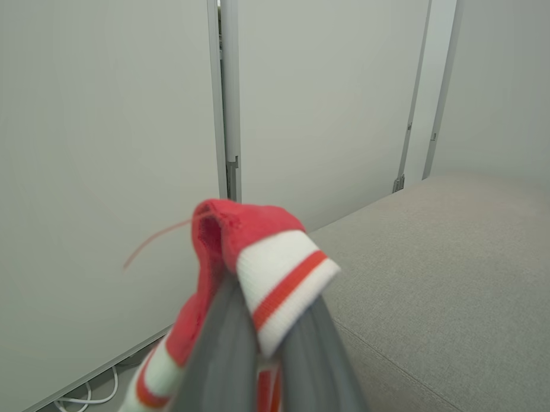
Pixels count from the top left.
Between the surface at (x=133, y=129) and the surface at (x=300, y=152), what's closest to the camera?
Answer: The surface at (x=133, y=129).
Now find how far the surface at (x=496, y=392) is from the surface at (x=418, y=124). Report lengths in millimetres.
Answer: 1326mm.
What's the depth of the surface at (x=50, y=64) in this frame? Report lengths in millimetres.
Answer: 444mm.
